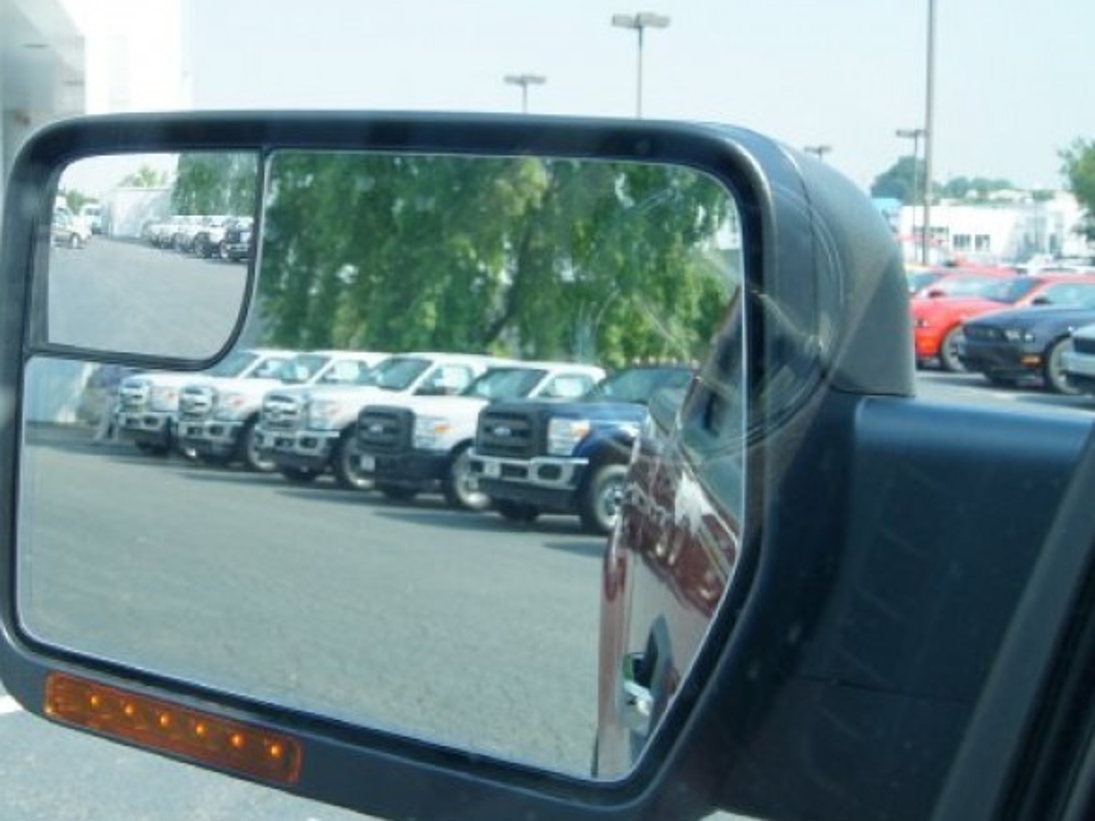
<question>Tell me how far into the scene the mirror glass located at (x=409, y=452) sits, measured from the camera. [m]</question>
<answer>0.821 m</answer>
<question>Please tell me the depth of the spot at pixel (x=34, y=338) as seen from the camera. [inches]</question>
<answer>35.7 in</answer>
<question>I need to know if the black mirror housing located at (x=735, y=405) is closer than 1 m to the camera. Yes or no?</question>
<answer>yes</answer>
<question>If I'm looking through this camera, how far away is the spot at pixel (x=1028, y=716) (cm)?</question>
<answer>68.1 cm</answer>
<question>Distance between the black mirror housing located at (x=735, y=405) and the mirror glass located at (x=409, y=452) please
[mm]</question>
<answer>118 mm</answer>
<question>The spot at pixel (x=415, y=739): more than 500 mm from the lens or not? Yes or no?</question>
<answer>yes</answer>
